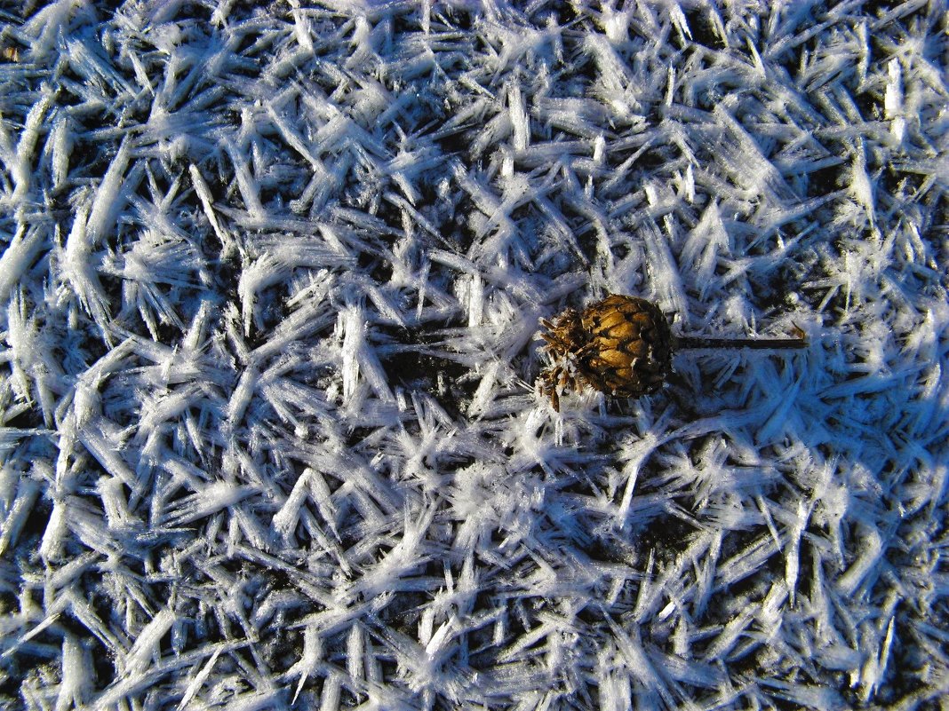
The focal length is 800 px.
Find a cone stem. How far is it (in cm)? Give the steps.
Location: (737, 343)
Edges: (673, 342), (807, 343)
Apparent size = √((807 − 673)² + (343 − 342)²) = 134 px
Physical size ≈ 2.0 cm
Depth = focal length × physical size ÷ apparent size = 800 × 2.0 ÷ 134 = 11.9 cm
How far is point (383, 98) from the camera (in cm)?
13.0
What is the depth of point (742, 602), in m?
0.126
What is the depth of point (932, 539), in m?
0.130
